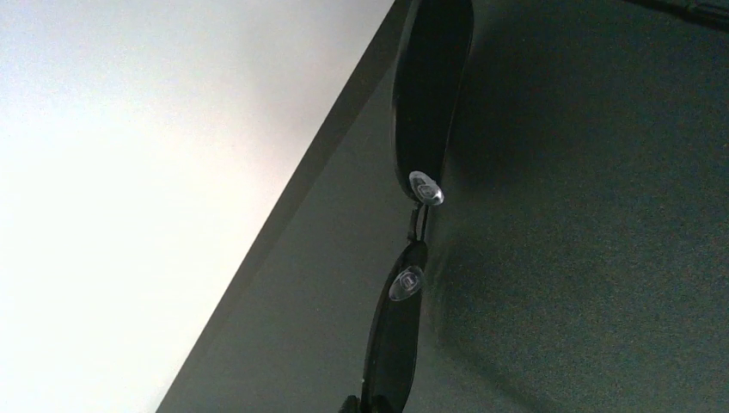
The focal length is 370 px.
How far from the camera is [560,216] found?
0.109 m

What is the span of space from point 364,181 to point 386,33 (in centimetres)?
6.1

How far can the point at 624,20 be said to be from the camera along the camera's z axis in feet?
0.312

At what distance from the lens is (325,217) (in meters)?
0.182

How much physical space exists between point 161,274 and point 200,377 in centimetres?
13.7

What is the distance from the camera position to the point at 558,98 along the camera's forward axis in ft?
0.352

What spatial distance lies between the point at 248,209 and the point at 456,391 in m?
0.143

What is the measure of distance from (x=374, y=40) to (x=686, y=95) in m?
0.106

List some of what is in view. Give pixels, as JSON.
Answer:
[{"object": "sunglasses", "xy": [423, 112]}]

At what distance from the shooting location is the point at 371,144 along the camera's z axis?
0.157 metres

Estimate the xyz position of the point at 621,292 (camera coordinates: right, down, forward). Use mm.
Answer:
(71, 23, 100)

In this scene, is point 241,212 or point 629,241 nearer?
point 629,241

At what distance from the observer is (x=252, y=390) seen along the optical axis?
25.2 centimetres

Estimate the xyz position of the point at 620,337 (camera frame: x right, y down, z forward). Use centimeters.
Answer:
(7.2, 3.6, 10.2)

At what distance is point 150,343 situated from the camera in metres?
0.293

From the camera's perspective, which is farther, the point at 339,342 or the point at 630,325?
the point at 339,342

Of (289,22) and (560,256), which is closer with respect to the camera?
(560,256)

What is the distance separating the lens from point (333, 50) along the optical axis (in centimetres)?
15.8
